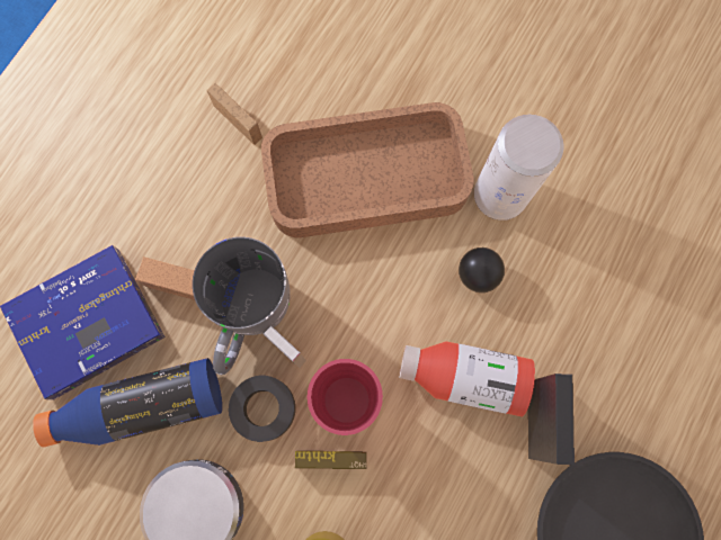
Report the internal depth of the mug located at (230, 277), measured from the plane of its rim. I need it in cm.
9.1
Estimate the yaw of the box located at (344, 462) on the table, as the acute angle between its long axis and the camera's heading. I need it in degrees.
89
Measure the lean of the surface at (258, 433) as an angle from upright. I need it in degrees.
90
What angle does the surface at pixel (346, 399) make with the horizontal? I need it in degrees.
0
